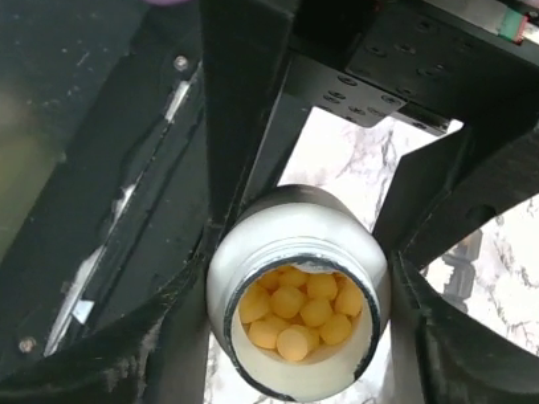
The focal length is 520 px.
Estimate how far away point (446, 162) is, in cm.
15.1
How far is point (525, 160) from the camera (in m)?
0.122
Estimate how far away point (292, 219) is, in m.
0.129
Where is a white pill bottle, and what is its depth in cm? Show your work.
Position in the image: (298, 225)
Endpoints: (235, 227), (365, 369)
Span in pixels = √((365 - 235)² + (369 - 227)²) = 193 px
Actual span ≈ 4.7 cm
Depth = focal length × actual span / span in pixels = 520 × 4.7 / 193 = 12.7 cm
